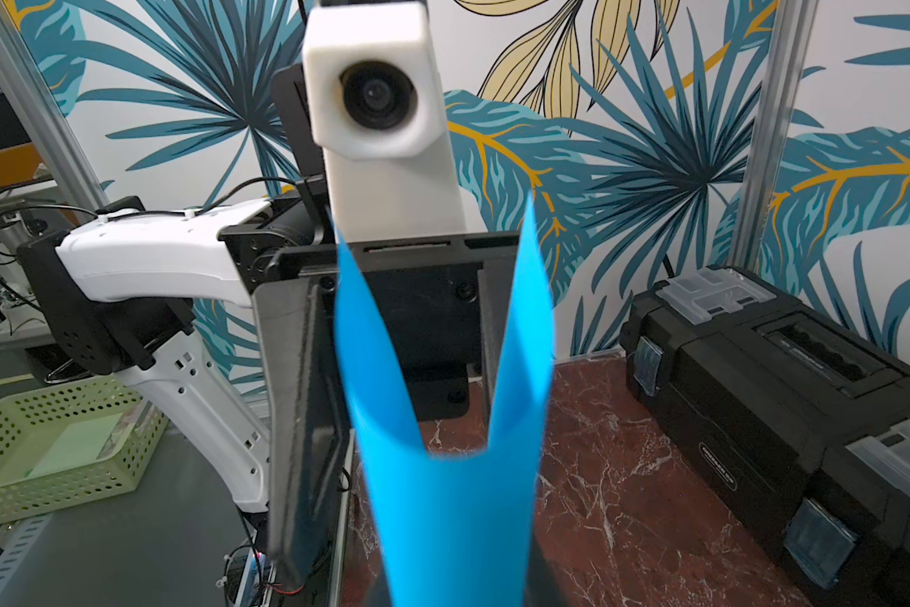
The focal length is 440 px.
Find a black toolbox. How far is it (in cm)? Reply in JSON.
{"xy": [824, 431], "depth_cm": 41.9}
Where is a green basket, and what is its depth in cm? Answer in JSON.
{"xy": [32, 444], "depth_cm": 78.9}
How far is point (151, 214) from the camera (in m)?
0.342
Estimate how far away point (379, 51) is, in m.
0.114
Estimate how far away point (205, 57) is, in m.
0.560
